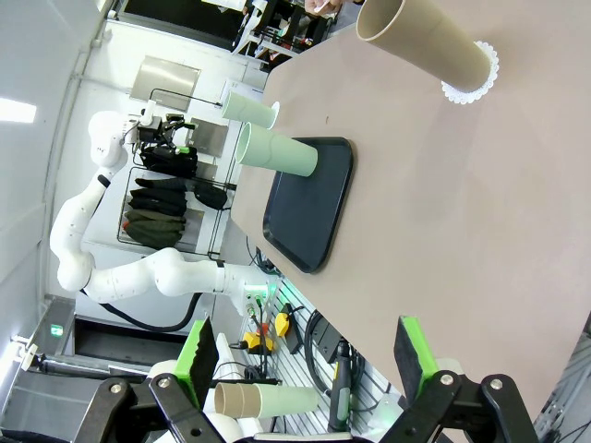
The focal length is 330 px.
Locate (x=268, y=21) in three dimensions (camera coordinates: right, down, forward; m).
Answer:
(-0.265, -1.950, 2.662)

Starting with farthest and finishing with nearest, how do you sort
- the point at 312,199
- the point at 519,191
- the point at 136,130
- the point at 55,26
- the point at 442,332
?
the point at 55,26
the point at 136,130
the point at 312,199
the point at 442,332
the point at 519,191

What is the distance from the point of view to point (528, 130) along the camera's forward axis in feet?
0.934

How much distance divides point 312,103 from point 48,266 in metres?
4.874

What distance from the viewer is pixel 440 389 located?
0.282 feet

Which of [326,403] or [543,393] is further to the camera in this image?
[326,403]

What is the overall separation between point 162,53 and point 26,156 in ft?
7.139

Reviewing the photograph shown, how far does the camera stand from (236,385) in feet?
2.385

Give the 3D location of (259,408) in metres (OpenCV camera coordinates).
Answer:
(-0.086, 0.405, 0.702)

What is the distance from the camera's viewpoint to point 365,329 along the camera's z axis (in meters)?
0.473

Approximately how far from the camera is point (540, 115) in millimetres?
271

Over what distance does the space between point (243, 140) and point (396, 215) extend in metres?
0.381

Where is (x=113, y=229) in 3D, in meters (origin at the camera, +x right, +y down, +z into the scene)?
(-2.488, -0.053, 4.082)

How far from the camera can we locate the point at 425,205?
41.3 cm

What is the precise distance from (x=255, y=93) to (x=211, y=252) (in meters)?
2.297

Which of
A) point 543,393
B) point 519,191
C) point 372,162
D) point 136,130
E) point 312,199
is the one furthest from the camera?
point 136,130

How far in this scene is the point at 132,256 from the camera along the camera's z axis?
4.271 m

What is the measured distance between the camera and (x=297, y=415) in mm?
838

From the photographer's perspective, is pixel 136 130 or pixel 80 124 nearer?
pixel 136 130

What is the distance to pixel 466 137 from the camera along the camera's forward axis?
36.3 centimetres

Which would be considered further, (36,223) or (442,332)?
(36,223)

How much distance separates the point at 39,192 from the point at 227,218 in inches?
102.67

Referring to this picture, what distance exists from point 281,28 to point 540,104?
3.154 m
